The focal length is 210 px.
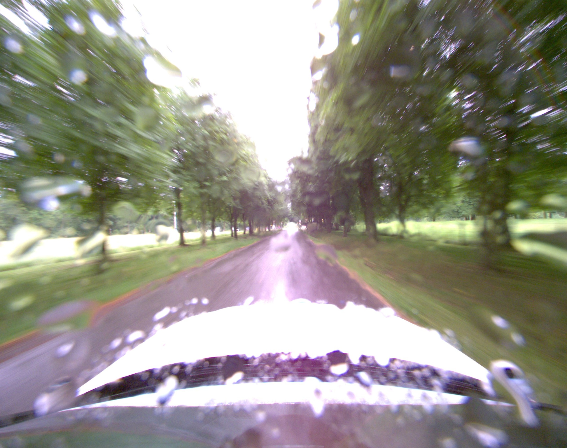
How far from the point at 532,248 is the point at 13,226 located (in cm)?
13040

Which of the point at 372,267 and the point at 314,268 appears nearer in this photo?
the point at 314,268

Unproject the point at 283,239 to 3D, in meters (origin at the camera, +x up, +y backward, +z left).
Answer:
(-1.76, -22.25, 0.39)

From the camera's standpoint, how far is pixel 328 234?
31719 mm

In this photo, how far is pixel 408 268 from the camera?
805 cm

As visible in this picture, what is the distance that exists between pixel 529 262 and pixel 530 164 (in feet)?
30.2

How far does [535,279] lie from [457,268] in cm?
176

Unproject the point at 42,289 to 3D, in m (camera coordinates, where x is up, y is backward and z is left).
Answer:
(-1.97, -6.34, 7.31)

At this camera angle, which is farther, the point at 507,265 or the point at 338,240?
the point at 338,240

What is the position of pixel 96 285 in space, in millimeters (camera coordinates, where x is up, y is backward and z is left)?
(-1971, -6748, 6065)

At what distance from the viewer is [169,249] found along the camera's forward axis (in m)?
19.1

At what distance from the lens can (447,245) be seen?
529 inches

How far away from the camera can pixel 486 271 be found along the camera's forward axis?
6536 millimetres

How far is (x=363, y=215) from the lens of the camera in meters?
34.4

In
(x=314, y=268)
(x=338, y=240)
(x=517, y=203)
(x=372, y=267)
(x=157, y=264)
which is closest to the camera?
(x=314, y=268)

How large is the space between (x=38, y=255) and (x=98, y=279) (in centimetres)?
1812

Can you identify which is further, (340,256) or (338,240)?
(338,240)

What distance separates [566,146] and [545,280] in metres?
8.65

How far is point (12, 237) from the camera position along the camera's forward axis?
7706cm

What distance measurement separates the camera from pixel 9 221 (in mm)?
77016

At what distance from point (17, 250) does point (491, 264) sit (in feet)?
118

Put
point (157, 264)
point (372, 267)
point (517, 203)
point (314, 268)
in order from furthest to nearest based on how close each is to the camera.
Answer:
point (517, 203) → point (157, 264) → point (372, 267) → point (314, 268)

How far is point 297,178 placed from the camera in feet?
56.9
